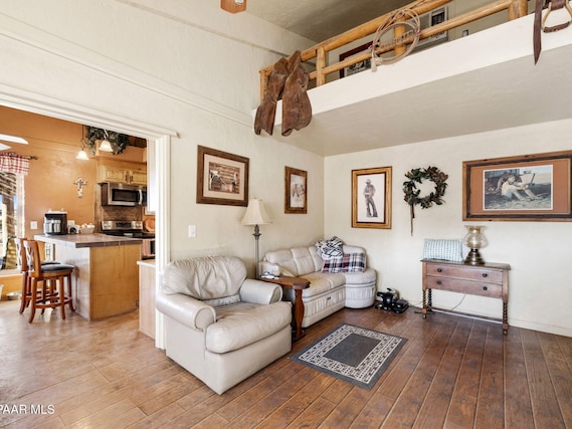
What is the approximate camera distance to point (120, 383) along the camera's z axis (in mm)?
2073

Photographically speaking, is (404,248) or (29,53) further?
(404,248)

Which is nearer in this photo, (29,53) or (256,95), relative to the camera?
(29,53)

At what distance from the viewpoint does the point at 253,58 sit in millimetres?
3539

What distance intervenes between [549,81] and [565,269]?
7.01 ft

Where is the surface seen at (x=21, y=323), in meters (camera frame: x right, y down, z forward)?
(-3.18, 1.30, 3.16)

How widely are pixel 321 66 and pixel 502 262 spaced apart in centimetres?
324

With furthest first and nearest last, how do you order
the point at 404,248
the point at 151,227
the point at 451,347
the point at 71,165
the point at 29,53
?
1. the point at 151,227
2. the point at 71,165
3. the point at 404,248
4. the point at 451,347
5. the point at 29,53

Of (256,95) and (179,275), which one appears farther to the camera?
(256,95)

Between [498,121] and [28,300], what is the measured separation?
20.8ft

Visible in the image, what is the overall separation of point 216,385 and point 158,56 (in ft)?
9.51

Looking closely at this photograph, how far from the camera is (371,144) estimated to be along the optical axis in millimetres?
4131

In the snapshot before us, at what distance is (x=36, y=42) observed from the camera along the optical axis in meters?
1.85

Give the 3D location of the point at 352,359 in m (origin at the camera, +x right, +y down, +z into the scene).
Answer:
(0.60, 1.31, 2.50)

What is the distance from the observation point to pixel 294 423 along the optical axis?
172cm

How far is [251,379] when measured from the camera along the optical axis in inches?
85.3

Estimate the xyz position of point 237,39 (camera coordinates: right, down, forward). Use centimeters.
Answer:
(-59, -213, 330)

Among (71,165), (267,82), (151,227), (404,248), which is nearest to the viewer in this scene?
(267,82)

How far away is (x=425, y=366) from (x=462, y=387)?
318mm

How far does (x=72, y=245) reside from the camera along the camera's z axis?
3265 millimetres

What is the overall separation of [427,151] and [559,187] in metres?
1.44

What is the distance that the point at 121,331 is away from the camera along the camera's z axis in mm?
3039

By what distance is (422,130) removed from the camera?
350 centimetres
